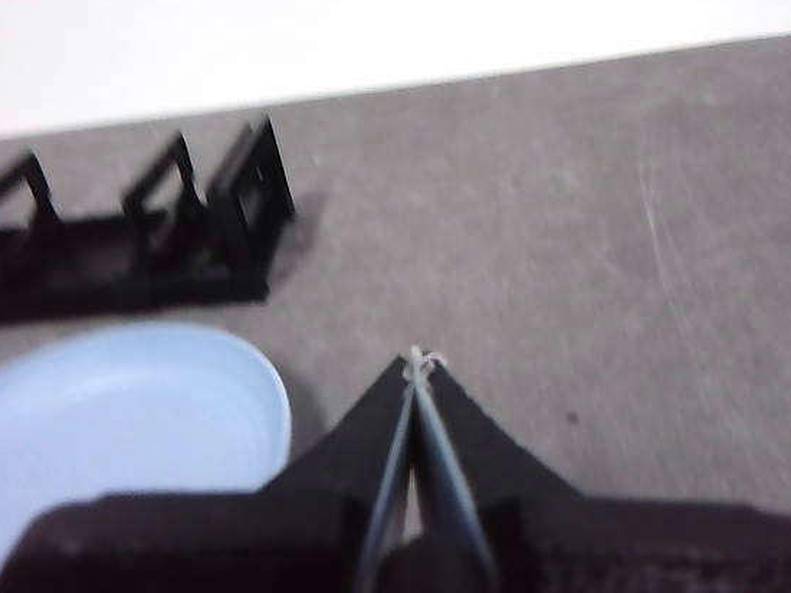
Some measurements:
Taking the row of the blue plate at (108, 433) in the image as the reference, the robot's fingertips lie above it.
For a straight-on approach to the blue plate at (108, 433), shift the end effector 6.2 in to the left and 5.3 in down.
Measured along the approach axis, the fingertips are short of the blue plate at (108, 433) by 6.1 in.
